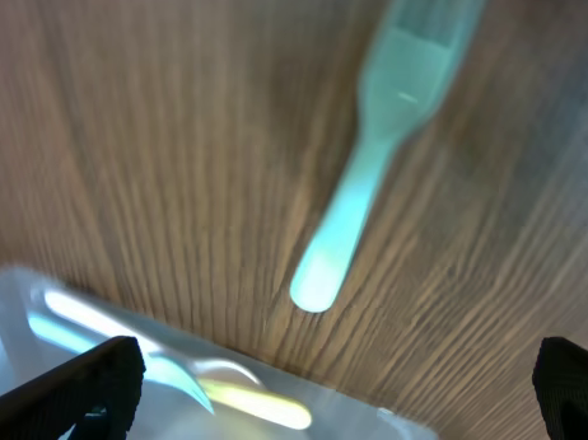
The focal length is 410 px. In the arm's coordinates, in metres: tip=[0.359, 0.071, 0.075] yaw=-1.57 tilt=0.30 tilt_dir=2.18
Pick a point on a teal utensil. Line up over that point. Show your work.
Teal utensil: at (433, 14)
Going straight down, the gripper lands at: (386, 183)
Offset right in the picture ≈ 0.010 m
Offset up in the picture ≈ 0.061 m
Picture right, in the arm's axes = (cos(yaw), sin(yaw)) = (cos(-1.57), sin(-1.57)) = (0.001, -1.000)
Picture up, in the arm's axes = (-sin(yaw), cos(yaw)) = (1.000, 0.001)
Move = offset right × picture right + offset up × picture up = 0.010 × (0.001, -1.000) + 0.061 × (1.000, 0.001) = (0.061, -0.010) m
Goal = tip + move = (0.359, 0.071) + (0.061, -0.010) = (0.420, 0.061) m
Distance to move = √(0.061² + (-0.010)²) = 0.062 m
Lined up before moving (within 0.02 m)? 0.062 ≥ 0.02, so no
